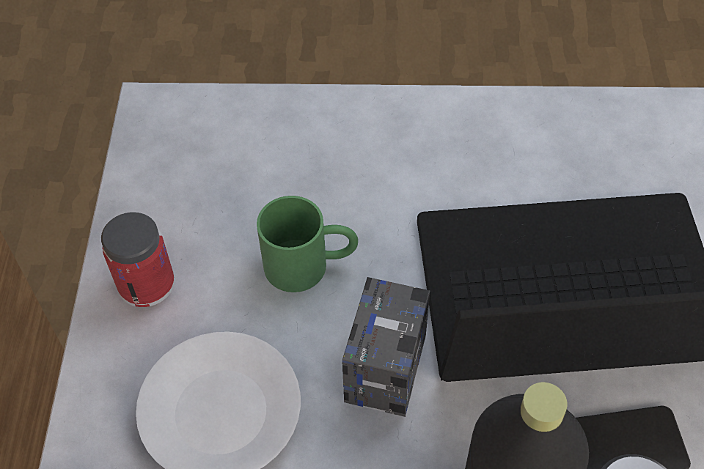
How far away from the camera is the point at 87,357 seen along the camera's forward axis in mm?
1054

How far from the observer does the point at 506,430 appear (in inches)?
27.93

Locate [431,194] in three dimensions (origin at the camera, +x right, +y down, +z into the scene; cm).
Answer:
(9.5, -4.7, 117.2)

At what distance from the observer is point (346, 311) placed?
3.551 feet

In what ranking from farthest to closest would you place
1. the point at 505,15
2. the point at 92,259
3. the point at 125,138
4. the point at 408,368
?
1. the point at 505,15
2. the point at 125,138
3. the point at 92,259
4. the point at 408,368

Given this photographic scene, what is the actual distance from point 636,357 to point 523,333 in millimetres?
175

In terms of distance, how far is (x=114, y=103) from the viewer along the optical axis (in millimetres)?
2541

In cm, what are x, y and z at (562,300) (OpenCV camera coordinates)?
(22.9, 7.1, 107.1)

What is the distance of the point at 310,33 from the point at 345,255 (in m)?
1.688

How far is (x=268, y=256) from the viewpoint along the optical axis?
3.461 feet

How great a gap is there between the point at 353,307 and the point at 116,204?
0.315 metres

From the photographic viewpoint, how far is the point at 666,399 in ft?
3.335

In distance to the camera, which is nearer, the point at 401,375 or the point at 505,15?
the point at 401,375

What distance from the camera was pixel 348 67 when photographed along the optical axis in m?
2.602

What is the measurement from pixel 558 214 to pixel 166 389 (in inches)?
18.97

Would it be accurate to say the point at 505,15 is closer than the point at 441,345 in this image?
No

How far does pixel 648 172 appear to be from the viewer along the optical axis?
1.186 meters

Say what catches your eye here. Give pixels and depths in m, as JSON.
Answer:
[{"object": "box", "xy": [385, 346], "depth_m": 0.949}, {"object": "mug", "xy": [295, 230], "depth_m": 1.117}]
